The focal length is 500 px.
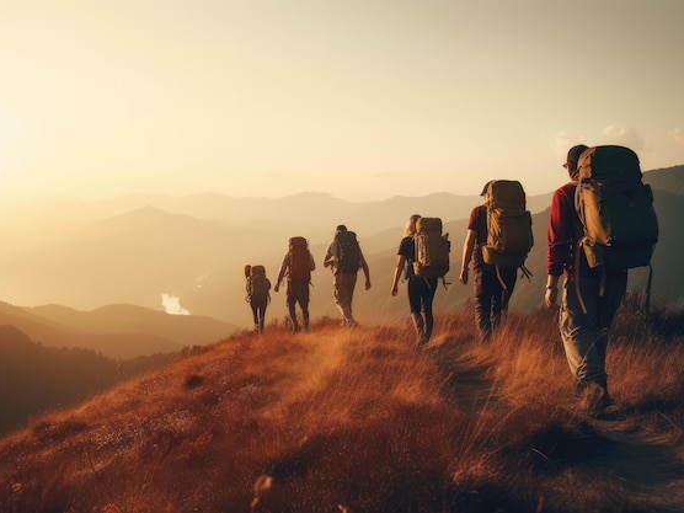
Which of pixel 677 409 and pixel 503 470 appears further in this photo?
pixel 677 409

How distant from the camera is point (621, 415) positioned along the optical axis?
4.87 m

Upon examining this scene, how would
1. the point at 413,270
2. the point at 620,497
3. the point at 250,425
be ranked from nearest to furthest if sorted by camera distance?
the point at 620,497 < the point at 250,425 < the point at 413,270

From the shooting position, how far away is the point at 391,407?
4960mm

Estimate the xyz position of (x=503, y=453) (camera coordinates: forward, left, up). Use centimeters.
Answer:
(407, -130, -159)

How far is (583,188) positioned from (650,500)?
2.68 m

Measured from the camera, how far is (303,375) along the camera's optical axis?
8.62 m

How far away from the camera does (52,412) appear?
16.9 m

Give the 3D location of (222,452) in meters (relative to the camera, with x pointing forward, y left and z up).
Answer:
(5.12, 1.22, -1.99)

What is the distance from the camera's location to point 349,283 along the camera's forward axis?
1245cm

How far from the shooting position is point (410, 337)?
10616mm

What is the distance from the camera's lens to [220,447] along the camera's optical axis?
208 inches

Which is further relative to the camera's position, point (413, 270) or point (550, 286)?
point (413, 270)

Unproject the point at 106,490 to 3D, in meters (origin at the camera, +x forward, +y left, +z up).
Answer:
(4.44, 2.07, -2.06)

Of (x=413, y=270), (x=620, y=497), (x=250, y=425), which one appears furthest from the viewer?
(x=413, y=270)

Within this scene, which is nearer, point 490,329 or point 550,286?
point 550,286

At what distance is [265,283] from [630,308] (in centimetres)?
1077

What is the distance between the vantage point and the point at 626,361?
241 inches

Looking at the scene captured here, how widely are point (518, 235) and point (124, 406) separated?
1106 centimetres

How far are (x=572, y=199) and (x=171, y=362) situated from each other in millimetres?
17224

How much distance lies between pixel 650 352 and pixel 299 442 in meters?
5.21

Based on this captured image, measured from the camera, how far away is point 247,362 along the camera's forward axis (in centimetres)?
1188

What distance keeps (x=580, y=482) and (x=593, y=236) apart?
2.20 meters
